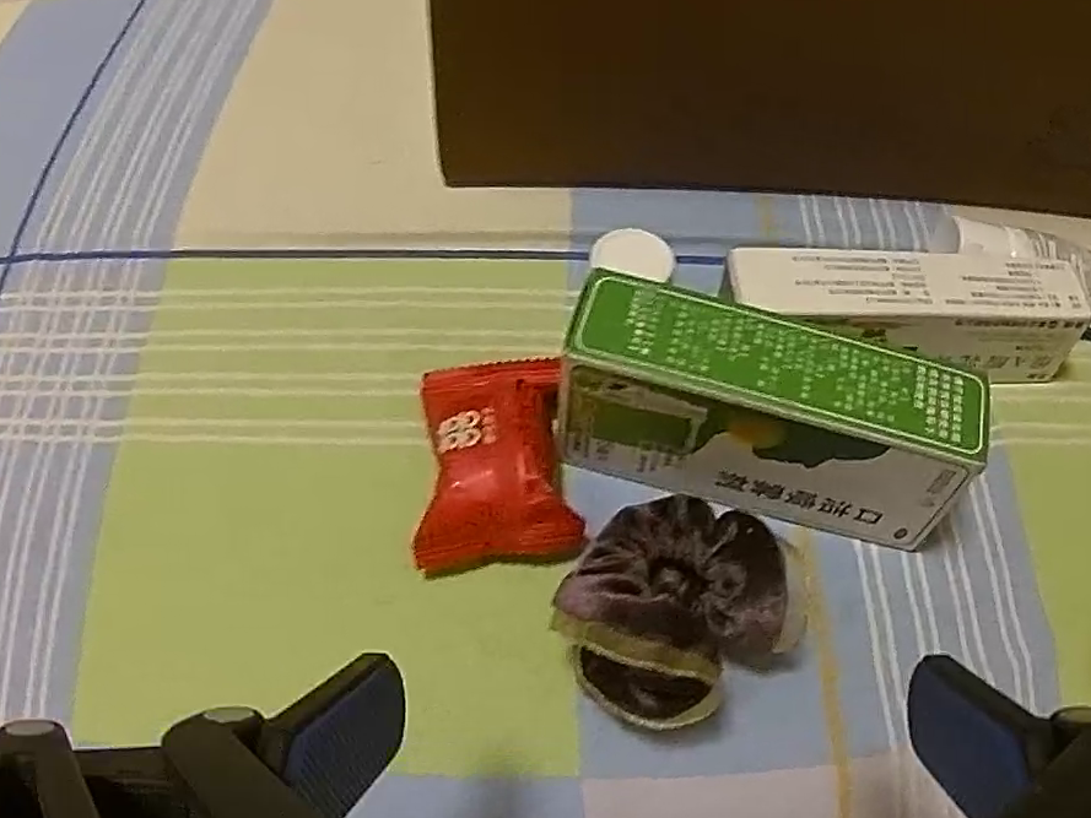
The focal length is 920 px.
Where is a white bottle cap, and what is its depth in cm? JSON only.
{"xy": [633, 254], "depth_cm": 26.3}
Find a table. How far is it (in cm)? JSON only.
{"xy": [69, 429], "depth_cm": 25.7}
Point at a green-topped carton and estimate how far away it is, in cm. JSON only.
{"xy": [781, 417], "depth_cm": 23.4}
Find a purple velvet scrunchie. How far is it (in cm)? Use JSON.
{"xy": [676, 601], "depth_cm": 22.2}
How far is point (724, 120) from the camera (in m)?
0.302
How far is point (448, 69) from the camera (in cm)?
26.9
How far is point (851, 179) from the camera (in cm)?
33.4
